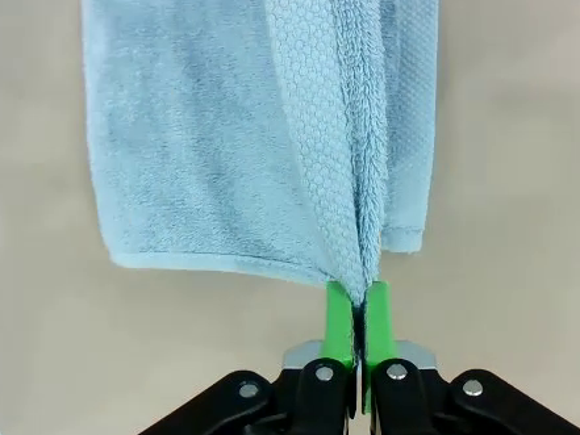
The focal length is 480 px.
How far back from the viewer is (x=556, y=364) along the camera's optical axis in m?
0.251

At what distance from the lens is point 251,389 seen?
0.103 meters

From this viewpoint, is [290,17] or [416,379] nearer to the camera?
[416,379]

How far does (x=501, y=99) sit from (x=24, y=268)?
0.279 meters

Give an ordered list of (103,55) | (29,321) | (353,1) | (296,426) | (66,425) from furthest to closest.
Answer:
(66,425) > (29,321) > (103,55) > (353,1) > (296,426)

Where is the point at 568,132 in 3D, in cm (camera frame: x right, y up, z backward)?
(13.5, 4.1, -20.2)

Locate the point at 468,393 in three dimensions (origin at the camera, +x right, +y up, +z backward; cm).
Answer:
(3.9, -4.0, -9.7)

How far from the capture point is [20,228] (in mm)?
248

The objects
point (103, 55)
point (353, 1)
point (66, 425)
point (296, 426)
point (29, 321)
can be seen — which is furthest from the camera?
point (66, 425)

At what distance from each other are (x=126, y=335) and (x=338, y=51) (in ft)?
0.690

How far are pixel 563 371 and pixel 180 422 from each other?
0.254 metres

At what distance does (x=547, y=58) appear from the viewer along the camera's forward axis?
191 millimetres

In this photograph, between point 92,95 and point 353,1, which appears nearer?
point 353,1

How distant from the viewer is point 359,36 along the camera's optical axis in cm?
13.2

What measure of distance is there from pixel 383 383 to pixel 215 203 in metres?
0.130

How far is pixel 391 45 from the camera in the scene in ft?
0.634

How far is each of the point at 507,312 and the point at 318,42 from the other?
0.611ft

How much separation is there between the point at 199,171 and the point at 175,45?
0.193 ft

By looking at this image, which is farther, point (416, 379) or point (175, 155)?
point (175, 155)

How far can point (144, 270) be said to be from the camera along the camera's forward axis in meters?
0.248

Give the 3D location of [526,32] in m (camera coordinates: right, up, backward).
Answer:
(0.107, 0.085, -0.188)

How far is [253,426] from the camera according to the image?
0.320ft

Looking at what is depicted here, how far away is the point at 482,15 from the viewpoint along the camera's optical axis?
7.39 inches
